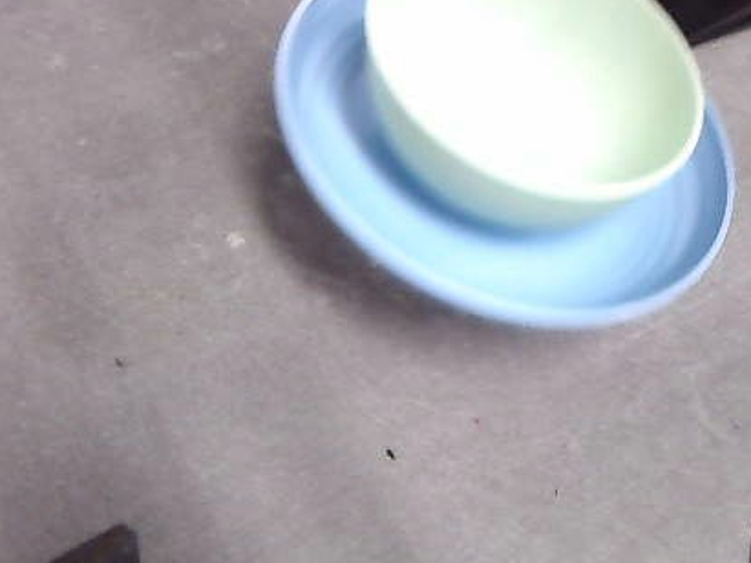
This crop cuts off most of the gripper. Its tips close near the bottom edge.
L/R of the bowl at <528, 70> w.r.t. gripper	Right.
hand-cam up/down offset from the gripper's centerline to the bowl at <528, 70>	Up 54 mm.
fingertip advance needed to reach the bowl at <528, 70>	336 mm.
